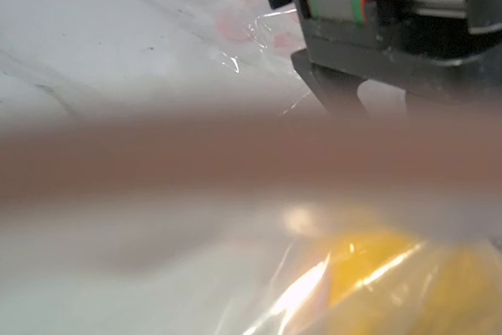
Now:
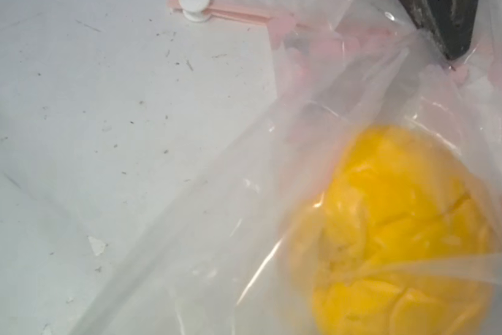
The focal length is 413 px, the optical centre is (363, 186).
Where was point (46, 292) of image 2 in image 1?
out of view
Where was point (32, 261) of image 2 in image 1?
out of view
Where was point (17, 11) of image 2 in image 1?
out of view
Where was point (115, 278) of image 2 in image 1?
out of view
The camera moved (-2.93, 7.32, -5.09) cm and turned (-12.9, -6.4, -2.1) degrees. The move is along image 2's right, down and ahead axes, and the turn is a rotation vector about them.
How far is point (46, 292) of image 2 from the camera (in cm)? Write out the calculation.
Match in image 1: out of view, so can't triangulate
Depth by eye ≈ 15.4 cm
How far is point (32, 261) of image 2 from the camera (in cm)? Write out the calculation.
Match in image 1: out of view, so can't triangulate
Depth by eye ≈ 15.9 cm
